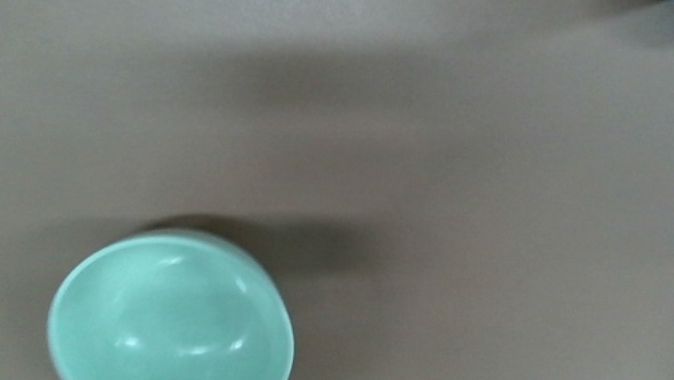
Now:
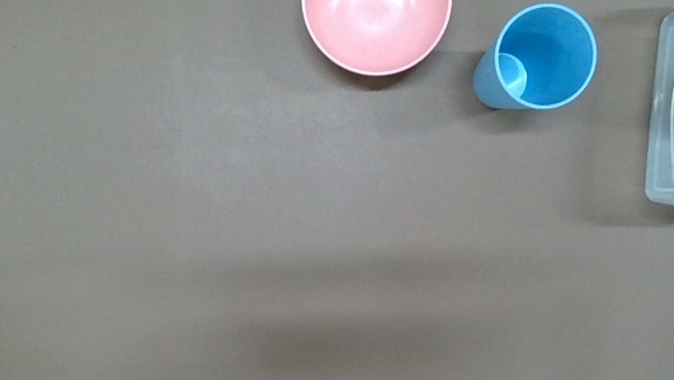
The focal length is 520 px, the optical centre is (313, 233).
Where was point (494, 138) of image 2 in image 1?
[649, 57]
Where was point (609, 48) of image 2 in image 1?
out of view
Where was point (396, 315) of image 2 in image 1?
[440, 339]
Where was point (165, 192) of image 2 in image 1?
[45, 147]
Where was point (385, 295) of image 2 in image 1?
[426, 311]
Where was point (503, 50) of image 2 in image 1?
out of view
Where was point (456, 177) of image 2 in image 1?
[569, 127]
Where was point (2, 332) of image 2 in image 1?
out of view
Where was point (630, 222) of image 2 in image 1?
out of view
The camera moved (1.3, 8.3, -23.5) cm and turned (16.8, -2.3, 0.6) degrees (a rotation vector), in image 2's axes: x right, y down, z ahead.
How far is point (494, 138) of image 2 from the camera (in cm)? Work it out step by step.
In image 1: (649, 57)
Lens distortion: small
Without the rotation = (649, 57) rotated by (-16.8, 2.3, -0.6) degrees = (659, 210)
Shift in x = 659 - 494 = 165 px
Pixels from centre = 659 - 313 = 346 px
Depth = (focal length * move right - pixels from centre * move ahead) / shift = (520 * 1.3 - 346 * (-23.5)) / 165 = (676 - (-8131)) / 165 = 8807 / 165 = 53.4 cm
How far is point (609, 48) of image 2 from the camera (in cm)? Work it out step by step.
In image 1: out of view, so can't triangulate
Depth ~ 51.9 cm
